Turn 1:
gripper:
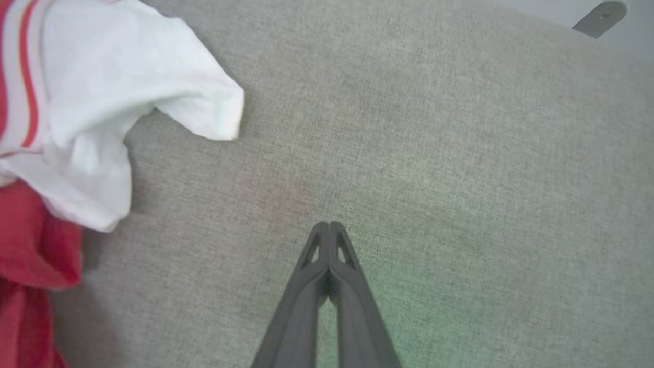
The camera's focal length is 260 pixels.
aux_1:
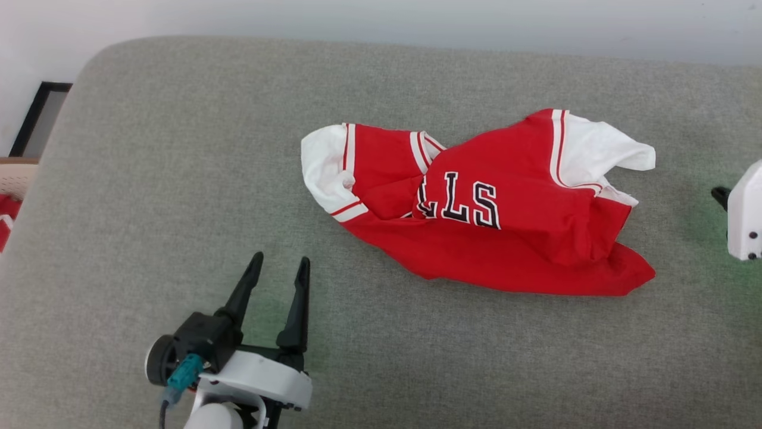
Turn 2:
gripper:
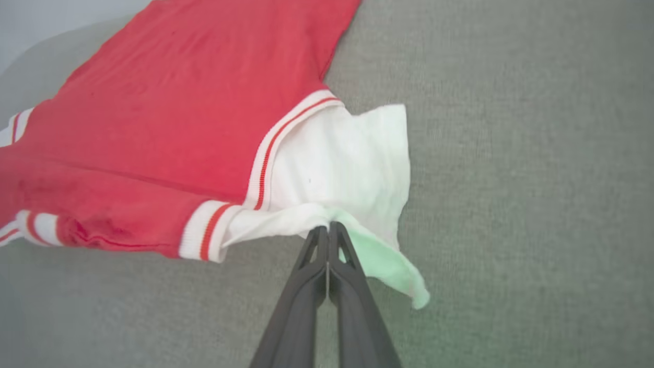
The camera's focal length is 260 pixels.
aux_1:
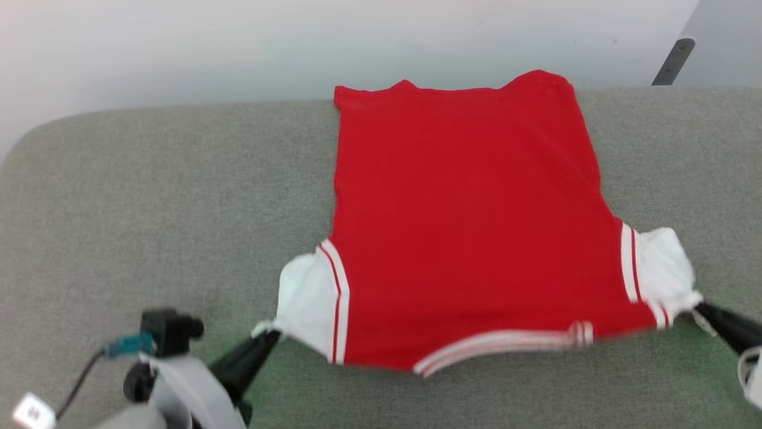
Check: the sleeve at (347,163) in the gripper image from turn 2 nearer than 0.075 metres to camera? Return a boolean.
False

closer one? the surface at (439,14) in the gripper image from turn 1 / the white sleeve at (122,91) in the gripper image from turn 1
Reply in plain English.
The closer one is the white sleeve at (122,91) in the gripper image from turn 1.

